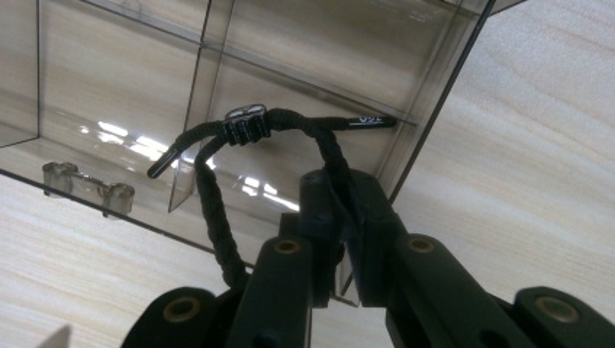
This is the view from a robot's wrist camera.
Depth of the surface at x=302, y=229 from the viewer, in inches? Reply in plain English.
It's roughly 3.1 in from the lens.
The surface at x=522, y=199 and the surface at x=95, y=86: distance, in inches? Reply in plain English.
About 7.0 in.
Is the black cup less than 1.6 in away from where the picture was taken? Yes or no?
I can't tell, because I don't see any black cup.
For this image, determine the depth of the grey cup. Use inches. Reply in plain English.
I can't spot any grey cup.
